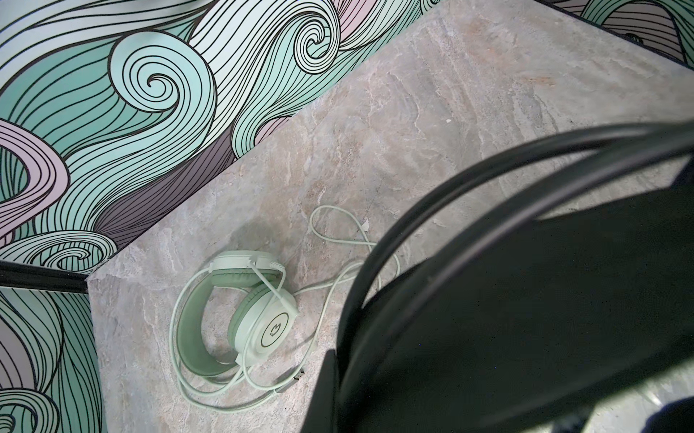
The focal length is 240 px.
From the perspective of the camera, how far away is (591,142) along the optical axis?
2.52 inches

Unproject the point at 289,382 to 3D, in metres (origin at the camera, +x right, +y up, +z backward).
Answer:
(-0.081, -0.231, -0.375)

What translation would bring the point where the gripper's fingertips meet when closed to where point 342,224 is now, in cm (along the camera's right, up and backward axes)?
(0.2, 4.7, -34.9)

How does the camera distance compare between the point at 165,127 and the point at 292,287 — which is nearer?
the point at 292,287

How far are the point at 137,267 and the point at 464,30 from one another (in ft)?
2.800

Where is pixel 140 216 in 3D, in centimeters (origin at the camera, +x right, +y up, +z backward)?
(-45.4, 1.4, -55.0)

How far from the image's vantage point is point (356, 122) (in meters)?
0.514

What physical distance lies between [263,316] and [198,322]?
0.197m

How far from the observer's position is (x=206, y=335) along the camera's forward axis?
0.436 m

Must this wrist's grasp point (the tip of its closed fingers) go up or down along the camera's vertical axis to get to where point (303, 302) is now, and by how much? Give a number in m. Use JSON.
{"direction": "down", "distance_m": 0.076}

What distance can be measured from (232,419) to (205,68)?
1.809ft

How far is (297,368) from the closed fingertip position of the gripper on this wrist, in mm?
334

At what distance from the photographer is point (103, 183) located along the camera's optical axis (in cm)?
46.4

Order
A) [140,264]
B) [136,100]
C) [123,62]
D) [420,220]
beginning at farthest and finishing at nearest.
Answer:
[140,264] → [136,100] → [123,62] → [420,220]

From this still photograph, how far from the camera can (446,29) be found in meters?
0.543

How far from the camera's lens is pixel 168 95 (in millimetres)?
427

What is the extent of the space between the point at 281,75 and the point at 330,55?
0.119 metres

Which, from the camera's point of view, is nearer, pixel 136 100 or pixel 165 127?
pixel 136 100

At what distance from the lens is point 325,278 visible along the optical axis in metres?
0.418

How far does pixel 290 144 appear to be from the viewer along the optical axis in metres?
0.537

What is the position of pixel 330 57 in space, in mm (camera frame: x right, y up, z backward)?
(-24, 346, -543)

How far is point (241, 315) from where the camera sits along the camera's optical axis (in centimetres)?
32.6

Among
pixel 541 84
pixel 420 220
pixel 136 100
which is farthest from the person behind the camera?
pixel 541 84

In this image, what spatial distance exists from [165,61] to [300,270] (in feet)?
1.280

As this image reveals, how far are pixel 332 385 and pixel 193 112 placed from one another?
21.34 inches

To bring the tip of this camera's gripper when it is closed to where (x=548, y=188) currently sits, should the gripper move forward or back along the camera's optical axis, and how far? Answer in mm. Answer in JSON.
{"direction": "back", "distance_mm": 45}

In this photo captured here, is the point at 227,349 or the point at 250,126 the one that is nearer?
the point at 227,349
